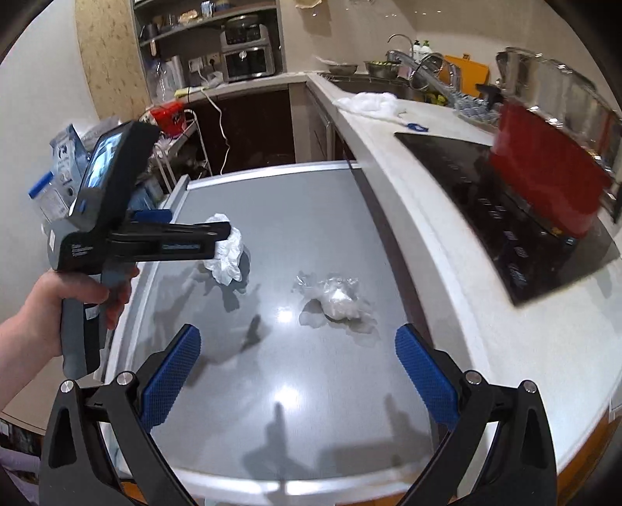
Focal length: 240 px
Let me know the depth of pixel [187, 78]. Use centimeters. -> ~102.0 centimeters.
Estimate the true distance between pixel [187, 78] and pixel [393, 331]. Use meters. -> ~1.638 meters.
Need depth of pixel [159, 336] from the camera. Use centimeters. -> ~26.1 centimeters.
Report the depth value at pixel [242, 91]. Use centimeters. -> ~101.1 centimeters.
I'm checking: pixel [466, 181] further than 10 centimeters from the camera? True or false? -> True.
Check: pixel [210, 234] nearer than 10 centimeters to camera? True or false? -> False.
